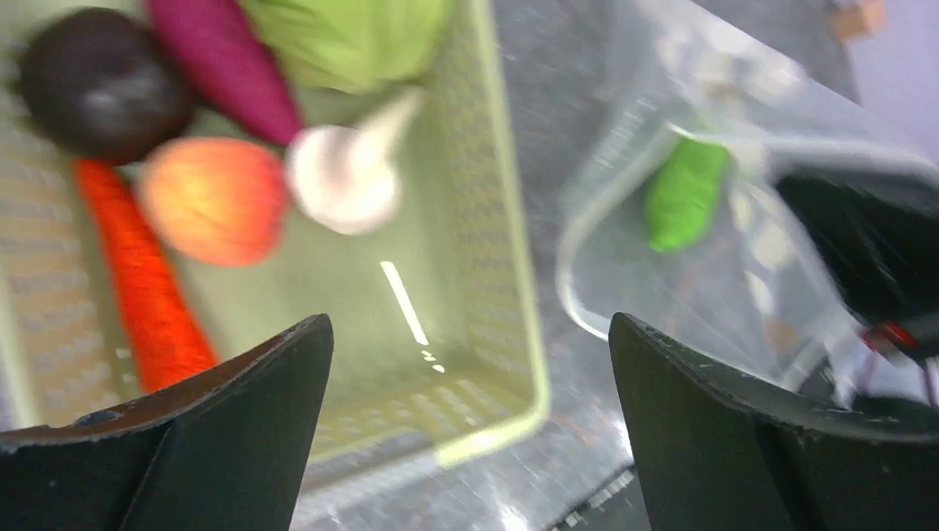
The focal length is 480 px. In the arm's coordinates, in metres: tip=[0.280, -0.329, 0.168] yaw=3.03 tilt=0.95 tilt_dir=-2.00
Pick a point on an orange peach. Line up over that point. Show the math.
Orange peach: pixel (213, 193)
Going straight down, the gripper lands at: (373, 297)
Error right in the image ≈ -0.080 m
Error up in the image ≈ 0.051 m
Image right, in the arm's axes = (cos(yaw), sin(yaw)) = (cos(3.03), sin(3.03)) = (-0.994, 0.111)
Image up, in the arm's axes = (-sin(yaw), cos(yaw)) = (-0.111, -0.994)
Move = error right × image right + error up × image up = -0.080 × (-0.994, 0.111) + 0.051 × (-0.111, -0.994) = (0.074, -0.060) m
Goal = tip + move = (0.280, -0.329) + (0.074, -0.060) = (0.354, -0.389) m
Distance to move = √(0.074² + (-0.060)²) = 0.095 m
Lined up already (within 0.02 m)? 0.095 ≥ 0.02, so no
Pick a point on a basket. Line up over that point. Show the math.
Basket: pixel (439, 382)
Going straight down, the gripper lands at: (373, 297)
Error right in the image ≈ 0.039 m
Error up in the image ≈ -0.054 m
Image right, in the arm's axes = (cos(yaw), sin(yaw)) = (cos(3.03), sin(3.03)) = (-0.994, 0.111)
Image up, in the arm's axes = (-sin(yaw), cos(yaw)) = (-0.111, -0.994)
Move = error right × image right + error up × image up = 0.039 × (-0.994, 0.111) + (-0.054) × (-0.111, -0.994) = (-0.033, 0.058) m
Goal = tip + move = (0.280, -0.329) + (-0.033, 0.058) = (0.247, -0.271) m
Distance to move = √((-0.033)² + 0.058²) = 0.067 m
Lined up already (within 0.02 m)? 0.067 ≥ 0.02, so no
